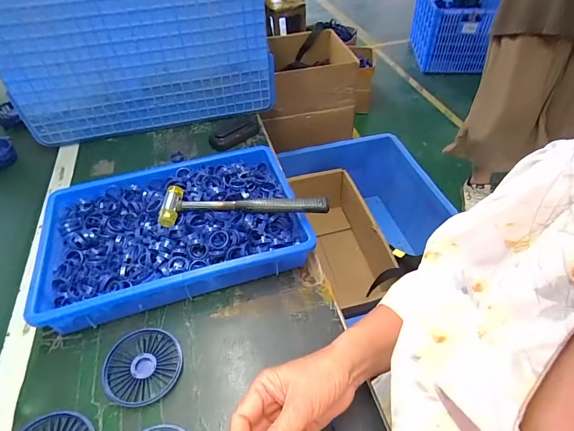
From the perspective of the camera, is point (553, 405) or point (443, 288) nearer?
point (553, 405)

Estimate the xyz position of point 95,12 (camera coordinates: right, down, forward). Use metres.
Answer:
(-0.322, -0.340, 0.591)

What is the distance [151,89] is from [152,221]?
33.3 centimetres

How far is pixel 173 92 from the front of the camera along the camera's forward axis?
28.58 inches

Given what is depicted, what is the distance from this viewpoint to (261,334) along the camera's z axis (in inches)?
18.08

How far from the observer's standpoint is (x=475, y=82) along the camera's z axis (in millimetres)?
2428

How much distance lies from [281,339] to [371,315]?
13.2 centimetres

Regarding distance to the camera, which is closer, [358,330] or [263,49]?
[358,330]

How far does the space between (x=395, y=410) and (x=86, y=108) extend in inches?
29.01

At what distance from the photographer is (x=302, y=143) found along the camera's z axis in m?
1.176

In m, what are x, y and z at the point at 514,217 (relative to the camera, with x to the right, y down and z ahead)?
(0.164, 0.001, 0.254)

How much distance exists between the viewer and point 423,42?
96.84 inches

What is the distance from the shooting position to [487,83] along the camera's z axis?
1127 millimetres

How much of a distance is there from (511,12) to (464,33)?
59.70 inches

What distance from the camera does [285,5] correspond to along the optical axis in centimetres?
205.4

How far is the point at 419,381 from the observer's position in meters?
0.279

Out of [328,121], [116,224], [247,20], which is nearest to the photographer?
[116,224]

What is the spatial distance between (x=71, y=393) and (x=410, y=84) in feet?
8.263

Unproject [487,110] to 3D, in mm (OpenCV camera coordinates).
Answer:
(669, -351, 1176)

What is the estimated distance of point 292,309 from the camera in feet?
1.583

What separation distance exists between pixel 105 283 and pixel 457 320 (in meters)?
0.419

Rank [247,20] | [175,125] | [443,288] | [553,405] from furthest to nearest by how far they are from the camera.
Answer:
1. [175,125]
2. [247,20]
3. [443,288]
4. [553,405]

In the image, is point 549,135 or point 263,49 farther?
point 549,135
